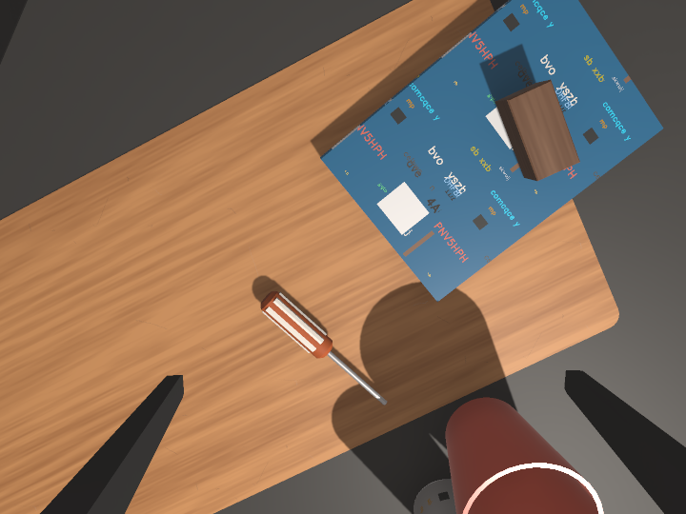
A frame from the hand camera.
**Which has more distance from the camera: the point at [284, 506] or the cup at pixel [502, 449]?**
point at [284, 506]

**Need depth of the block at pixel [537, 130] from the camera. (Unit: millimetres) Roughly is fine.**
370

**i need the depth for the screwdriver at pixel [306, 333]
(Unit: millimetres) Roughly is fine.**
423

